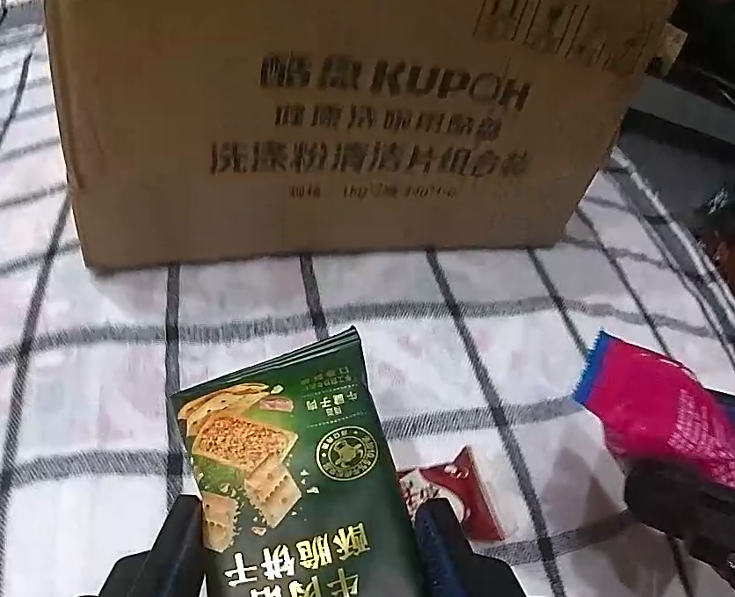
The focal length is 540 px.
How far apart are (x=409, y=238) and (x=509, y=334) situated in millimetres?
62

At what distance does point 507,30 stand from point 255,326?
0.147 m

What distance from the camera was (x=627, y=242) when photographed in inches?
12.32

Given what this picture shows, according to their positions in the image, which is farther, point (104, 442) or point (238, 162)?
point (238, 162)

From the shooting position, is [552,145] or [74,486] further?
[552,145]

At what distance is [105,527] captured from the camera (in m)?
0.141

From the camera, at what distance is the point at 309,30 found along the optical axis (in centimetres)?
15.5

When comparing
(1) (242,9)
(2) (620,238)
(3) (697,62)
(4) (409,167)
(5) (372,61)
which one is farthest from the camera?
(3) (697,62)

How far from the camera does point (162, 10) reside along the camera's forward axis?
0.135m

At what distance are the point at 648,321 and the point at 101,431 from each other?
26.6 centimetres

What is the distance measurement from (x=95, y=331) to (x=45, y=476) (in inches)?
2.43

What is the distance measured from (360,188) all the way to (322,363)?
0.103 m

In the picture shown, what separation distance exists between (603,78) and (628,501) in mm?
166

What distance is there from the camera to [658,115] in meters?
2.291

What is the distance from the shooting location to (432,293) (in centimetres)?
24.0

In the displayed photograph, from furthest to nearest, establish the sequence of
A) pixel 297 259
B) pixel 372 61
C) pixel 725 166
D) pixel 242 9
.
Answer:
pixel 725 166, pixel 297 259, pixel 372 61, pixel 242 9

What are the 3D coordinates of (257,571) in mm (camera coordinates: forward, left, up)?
(95, 21, -54)

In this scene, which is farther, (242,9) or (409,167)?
(409,167)

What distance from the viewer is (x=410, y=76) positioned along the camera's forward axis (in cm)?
17.9

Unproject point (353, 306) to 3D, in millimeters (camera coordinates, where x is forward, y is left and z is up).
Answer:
(224, 6, -3)

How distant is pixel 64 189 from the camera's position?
241mm

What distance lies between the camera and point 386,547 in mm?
98

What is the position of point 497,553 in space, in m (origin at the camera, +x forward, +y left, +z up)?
(0.163, -0.045, -0.083)
